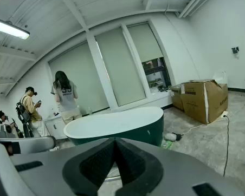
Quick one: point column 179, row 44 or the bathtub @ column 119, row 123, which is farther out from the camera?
point column 179, row 44

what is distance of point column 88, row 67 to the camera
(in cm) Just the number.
214.5

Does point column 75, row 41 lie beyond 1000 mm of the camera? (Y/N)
Y

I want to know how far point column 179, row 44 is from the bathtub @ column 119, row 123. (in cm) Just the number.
272.2

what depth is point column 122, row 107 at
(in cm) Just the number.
213.7

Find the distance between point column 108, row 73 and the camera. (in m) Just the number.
2.167

